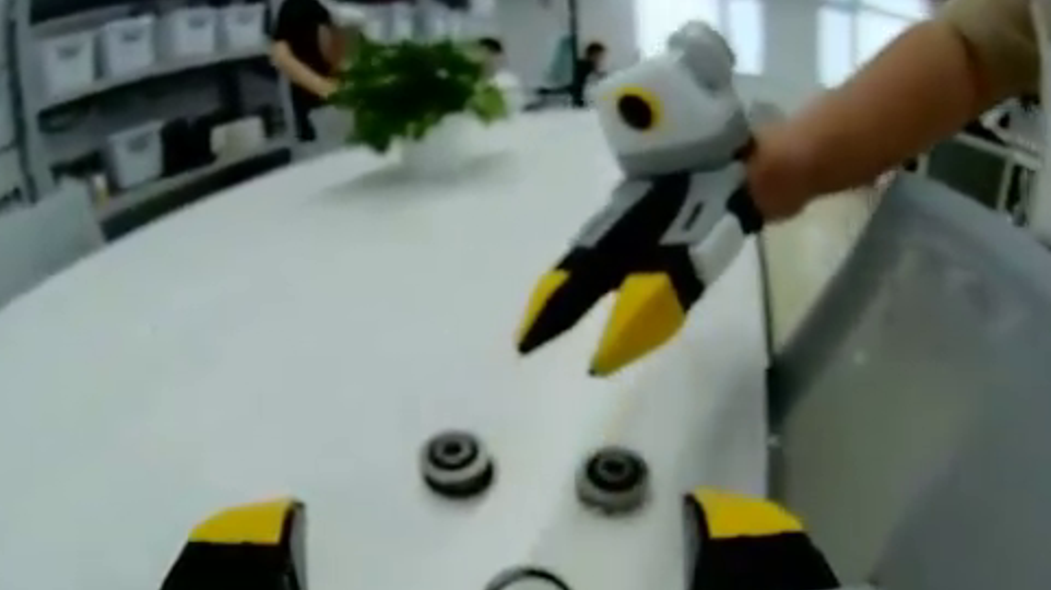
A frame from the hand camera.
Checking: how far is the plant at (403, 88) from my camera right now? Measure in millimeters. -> 795 mm
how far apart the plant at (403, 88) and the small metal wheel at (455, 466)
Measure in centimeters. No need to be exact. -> 73 cm
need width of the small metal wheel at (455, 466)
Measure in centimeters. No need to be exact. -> 4 cm
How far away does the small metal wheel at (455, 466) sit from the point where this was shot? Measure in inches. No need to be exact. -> 10 in
